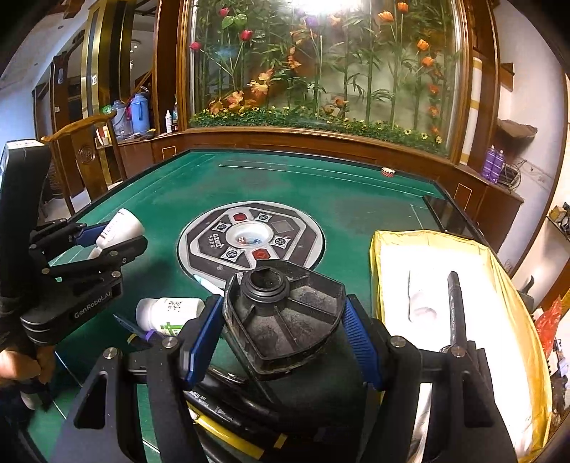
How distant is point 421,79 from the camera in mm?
841

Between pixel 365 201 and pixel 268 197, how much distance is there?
0.181 m

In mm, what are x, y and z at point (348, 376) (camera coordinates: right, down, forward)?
(51, 108, 143)

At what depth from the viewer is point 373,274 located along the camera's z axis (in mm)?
216

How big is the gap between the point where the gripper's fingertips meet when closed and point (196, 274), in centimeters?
13.1

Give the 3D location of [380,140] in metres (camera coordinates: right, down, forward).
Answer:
(0.555, -0.570, 1.086)

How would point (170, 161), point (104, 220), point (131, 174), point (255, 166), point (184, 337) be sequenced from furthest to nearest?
1. point (131, 174)
2. point (170, 161)
3. point (255, 166)
4. point (104, 220)
5. point (184, 337)

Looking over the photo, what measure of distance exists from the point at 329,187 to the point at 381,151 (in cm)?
89.0

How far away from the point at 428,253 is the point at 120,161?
1.333 m

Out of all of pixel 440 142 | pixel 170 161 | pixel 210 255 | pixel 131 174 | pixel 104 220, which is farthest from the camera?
pixel 131 174

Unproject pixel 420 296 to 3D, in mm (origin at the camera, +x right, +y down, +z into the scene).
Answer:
(128, 53, 171)

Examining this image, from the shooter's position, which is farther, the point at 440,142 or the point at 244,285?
the point at 440,142

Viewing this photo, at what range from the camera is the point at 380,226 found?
1.051ft

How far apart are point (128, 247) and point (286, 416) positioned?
17.9 cm

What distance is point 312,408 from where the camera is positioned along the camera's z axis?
0.123 m

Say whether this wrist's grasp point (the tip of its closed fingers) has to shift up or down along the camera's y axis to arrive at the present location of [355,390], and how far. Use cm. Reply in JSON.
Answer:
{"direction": "down", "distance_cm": 8.0}

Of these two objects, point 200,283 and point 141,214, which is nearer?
point 200,283

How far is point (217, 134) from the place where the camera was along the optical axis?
4.077 feet

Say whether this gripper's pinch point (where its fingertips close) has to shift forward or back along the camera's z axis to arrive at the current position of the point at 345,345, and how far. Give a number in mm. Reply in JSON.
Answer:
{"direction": "forward", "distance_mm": 37}

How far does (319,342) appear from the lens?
9.2 cm

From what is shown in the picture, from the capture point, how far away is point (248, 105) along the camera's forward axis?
1.163 metres

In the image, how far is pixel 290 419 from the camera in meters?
0.112

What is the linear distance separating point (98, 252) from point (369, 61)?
56.49 inches

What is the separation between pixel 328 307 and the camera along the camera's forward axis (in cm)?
10.9

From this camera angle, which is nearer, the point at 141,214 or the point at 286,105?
the point at 141,214

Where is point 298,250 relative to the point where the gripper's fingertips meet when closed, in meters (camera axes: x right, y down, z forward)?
(0.017, -0.024, 0.137)

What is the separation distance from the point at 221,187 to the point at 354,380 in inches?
15.44
